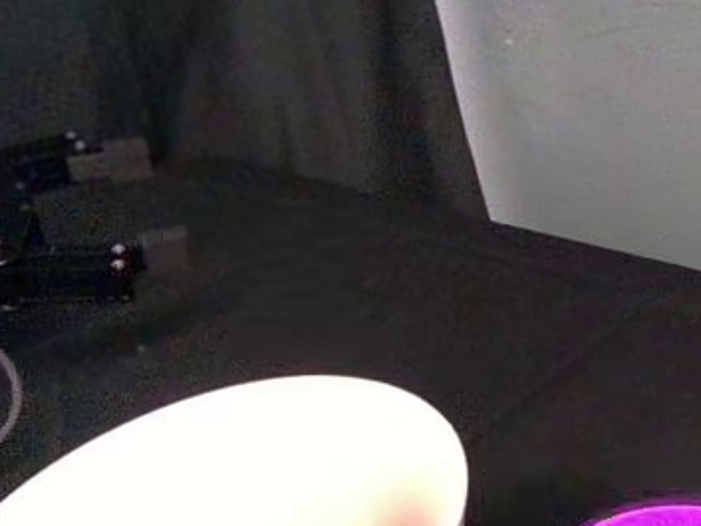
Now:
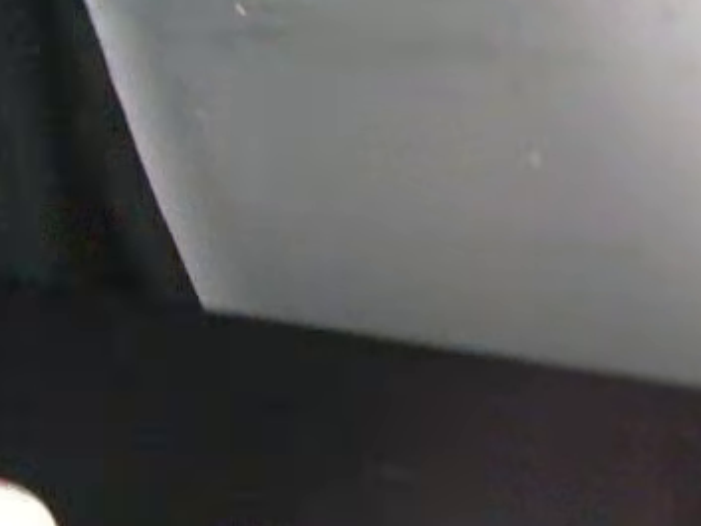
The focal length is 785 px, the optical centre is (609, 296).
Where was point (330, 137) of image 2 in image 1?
[635, 66]
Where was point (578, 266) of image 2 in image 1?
out of view
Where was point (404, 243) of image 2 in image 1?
[698, 181]
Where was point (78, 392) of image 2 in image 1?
[413, 300]
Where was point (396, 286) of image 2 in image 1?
[683, 226]
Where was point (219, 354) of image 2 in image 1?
[541, 277]
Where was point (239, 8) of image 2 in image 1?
out of view
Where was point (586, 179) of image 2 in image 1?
out of view
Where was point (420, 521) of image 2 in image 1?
out of view
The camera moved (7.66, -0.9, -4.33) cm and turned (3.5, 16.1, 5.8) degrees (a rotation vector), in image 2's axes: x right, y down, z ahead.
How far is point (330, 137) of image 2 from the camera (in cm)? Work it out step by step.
In image 1: (635, 66)
Lens distortion: small
Without the rotation = (635, 66) rotated by (-3.5, -16.1, -5.8) degrees = (390, 120)
Parallax in x = 390 − 330 = 60 px
Pixels from centre = 390 − 609 = -219 px
Depth = (focal length × move right − pixels from centre × move ahead) / parallax = (785 × 7.66 − (-219) × (-4.33)) / 60 = (6013.1 − 948.27) / 60 = 5064.83 / 60 = 84.4 cm
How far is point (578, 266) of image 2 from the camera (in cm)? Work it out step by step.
In image 1: out of view, so can't triangulate
Depth ≈ 79.4 cm
